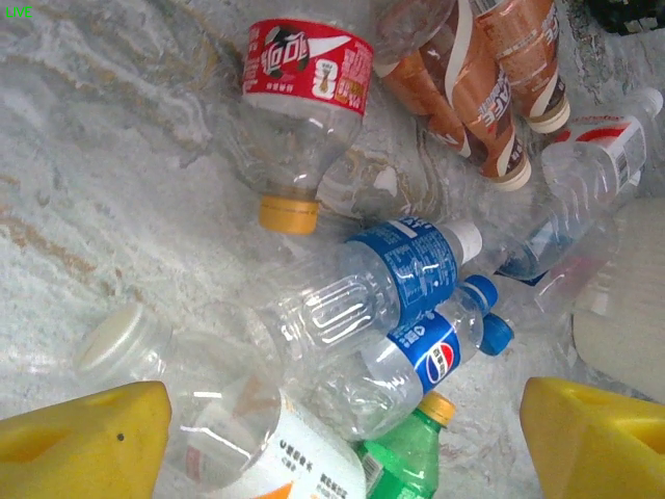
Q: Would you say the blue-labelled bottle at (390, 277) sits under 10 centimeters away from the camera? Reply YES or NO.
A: NO.
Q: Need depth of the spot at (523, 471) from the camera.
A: Around 48.5 centimeters.
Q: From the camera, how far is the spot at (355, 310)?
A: Around 21.4 centimeters.
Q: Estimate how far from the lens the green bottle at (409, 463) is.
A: Around 28.9 centimeters.
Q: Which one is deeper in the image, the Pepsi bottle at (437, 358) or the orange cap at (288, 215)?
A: The Pepsi bottle.
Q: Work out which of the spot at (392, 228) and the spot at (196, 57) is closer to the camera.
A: The spot at (196, 57).
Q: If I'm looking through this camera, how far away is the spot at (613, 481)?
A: Around 6.3 centimeters.
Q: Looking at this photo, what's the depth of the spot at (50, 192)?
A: Around 18.3 centimeters.
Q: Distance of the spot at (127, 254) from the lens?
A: Around 20.6 centimeters.
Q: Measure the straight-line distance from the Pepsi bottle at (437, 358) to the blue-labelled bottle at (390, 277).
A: Around 7.6 centimeters.
